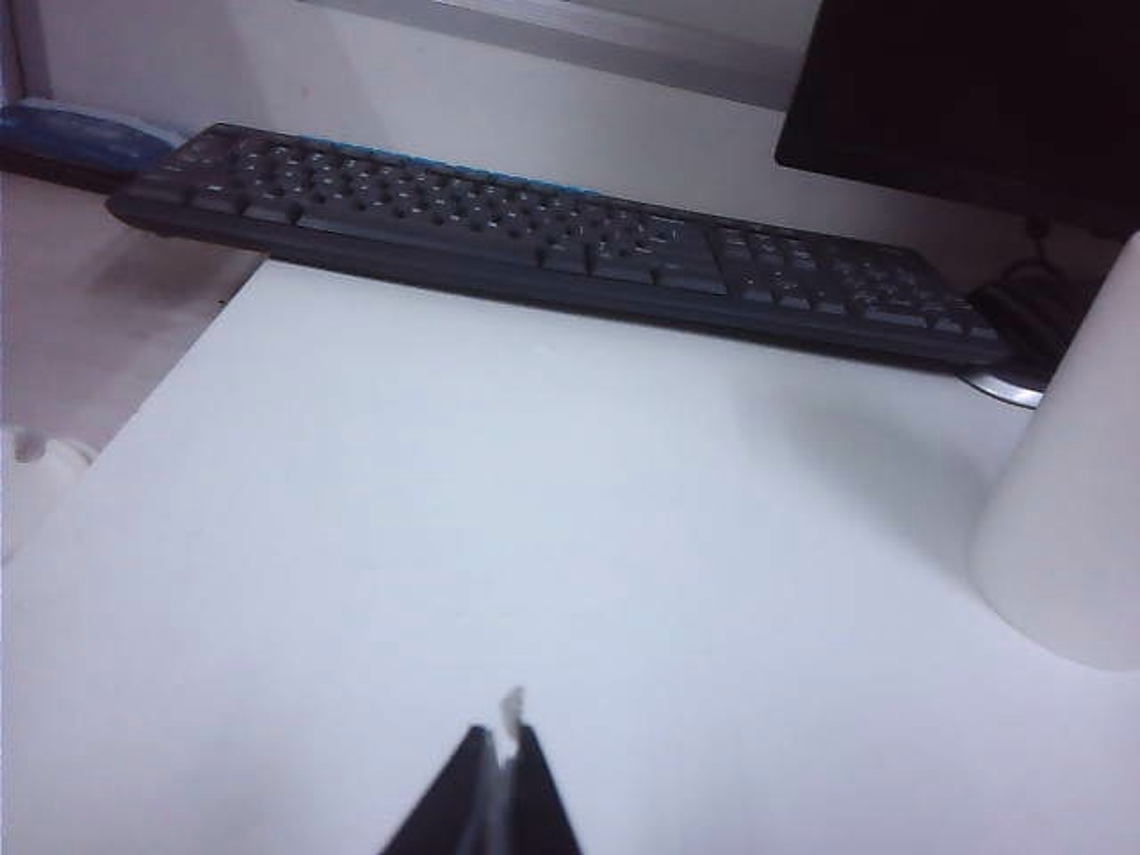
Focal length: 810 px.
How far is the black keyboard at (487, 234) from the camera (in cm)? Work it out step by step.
True size ≈ 41.8 cm
Opposite edges: (149, 171), (993, 329)
Size in pixels = √((993 - 149)² + (329 - 171)²) = 859 px
Distance from the camera = focal length · true size / size in pixels = 810 · 41.8 / 859 = 39.4 cm
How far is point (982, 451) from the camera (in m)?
0.37
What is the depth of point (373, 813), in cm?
17.5
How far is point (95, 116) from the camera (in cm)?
51.6
